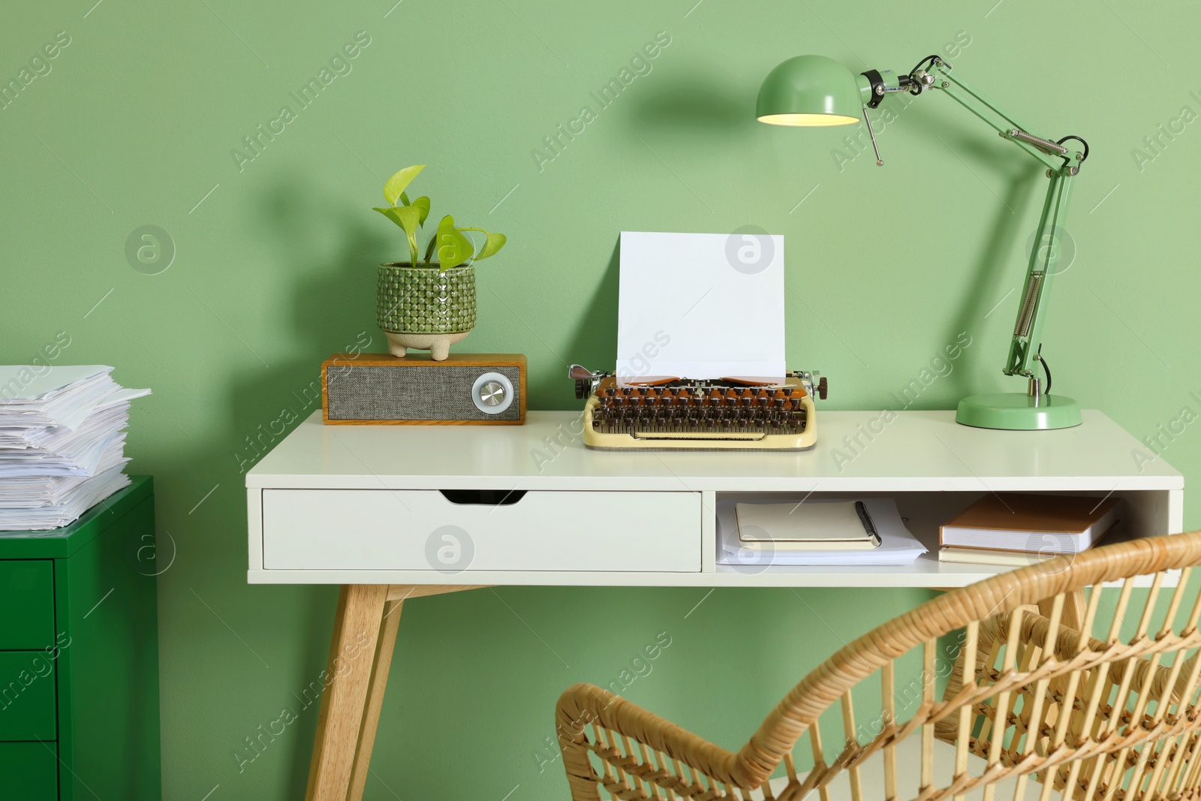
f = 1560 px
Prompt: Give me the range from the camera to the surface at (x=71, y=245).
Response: The z-distance from the camera to the surface at (x=71, y=245) is 2.27 m.

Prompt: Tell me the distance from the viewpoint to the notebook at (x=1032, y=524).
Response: The distance from the camera to the notebook at (x=1032, y=524) is 1.94 m.

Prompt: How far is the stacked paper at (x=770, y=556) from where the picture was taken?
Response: The stacked paper at (x=770, y=556) is at a depth of 1.90 m.

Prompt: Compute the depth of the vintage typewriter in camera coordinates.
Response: Looking through the camera, the vintage typewriter is about 2.00 m away.

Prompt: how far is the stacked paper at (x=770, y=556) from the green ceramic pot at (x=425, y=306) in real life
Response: The stacked paper at (x=770, y=556) lies at a distance from the green ceramic pot at (x=425, y=306) of about 0.59 m.

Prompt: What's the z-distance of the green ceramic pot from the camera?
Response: Seen from the camera, the green ceramic pot lies at a depth of 2.12 m.

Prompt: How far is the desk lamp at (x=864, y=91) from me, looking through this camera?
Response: The desk lamp at (x=864, y=91) has a depth from the camera of 2.06 m.

